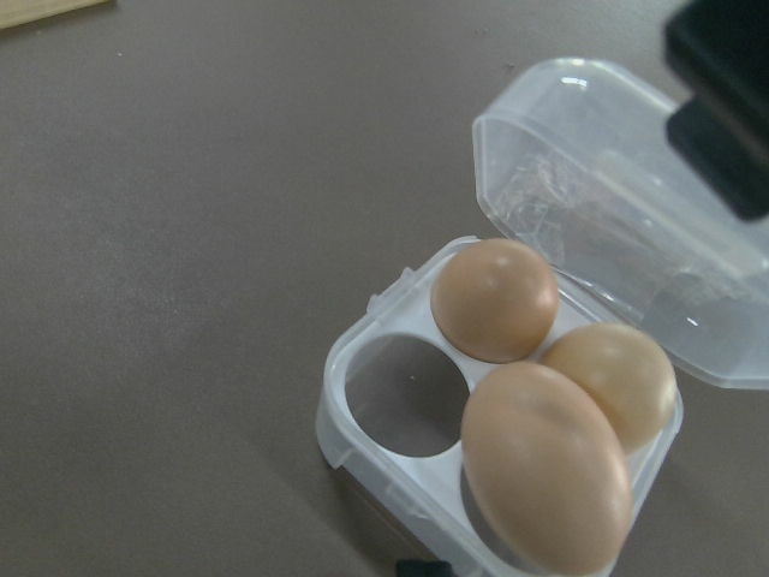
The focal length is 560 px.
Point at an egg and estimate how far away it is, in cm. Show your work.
Location: (543, 457)
Edge pixels: (477, 504), (614, 435)
Size in the image = √((614 − 477)² + (504 − 435)²) = 153 px
Actual size ≈ 4.0 cm
Distance = focal length × actual size / size in the image = 560 × 4.0 / 153 = 14.6 cm
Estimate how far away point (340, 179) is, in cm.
27.1
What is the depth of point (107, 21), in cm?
29.7
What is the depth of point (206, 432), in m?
0.19
